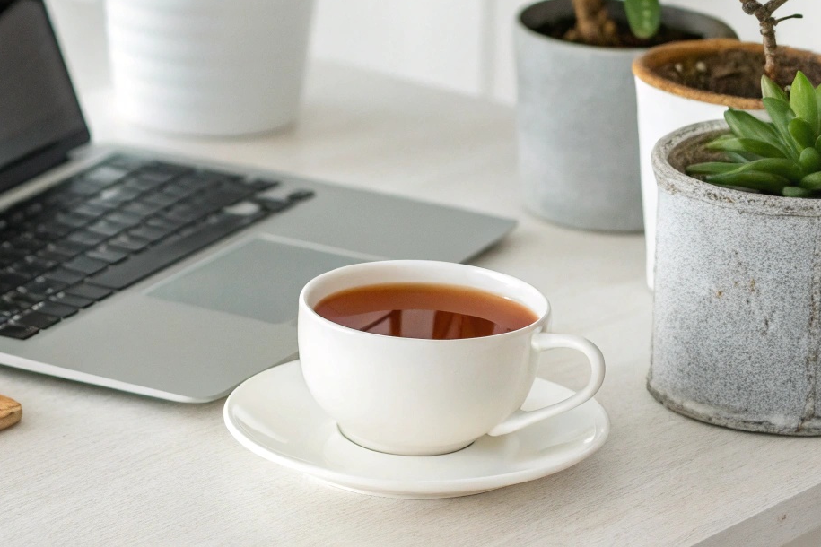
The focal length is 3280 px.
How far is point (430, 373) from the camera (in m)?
1.254
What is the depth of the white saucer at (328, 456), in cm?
127.2
